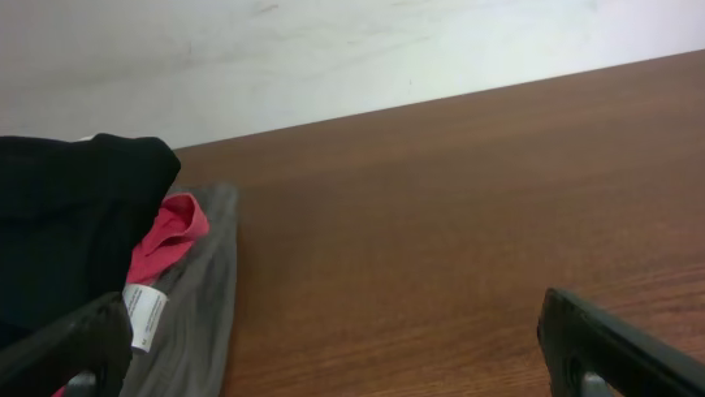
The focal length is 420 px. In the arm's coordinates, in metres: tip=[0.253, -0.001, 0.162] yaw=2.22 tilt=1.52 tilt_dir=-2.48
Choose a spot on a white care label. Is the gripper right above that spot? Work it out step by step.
White care label: at (145, 316)
Where the gripper would land: below the image
Offset right in the image ≈ -0.125 m
Offset up in the image ≈ 0.098 m
Image right, in the arm's axes = (cos(yaw), sin(yaw)) = (cos(2.22), sin(2.22)) = (-0.605, 0.797)
Image up, in the arm's axes = (-sin(yaw), cos(yaw)) = (-0.797, -0.605)
Move = offset right × image right + offset up × image up = -0.125 × (-0.605, 0.797) + 0.098 × (-0.797, -0.605) = (-0.002, -0.159) m
Goal = tip + move = (0.253, -0.001) + (-0.002, -0.159) = (0.251, -0.160) m
Distance to move = √((-0.002)² + (-0.159)²) = 0.159 m
Lined up (within 0.02 m)? 0.159 ≥ 0.02, so no
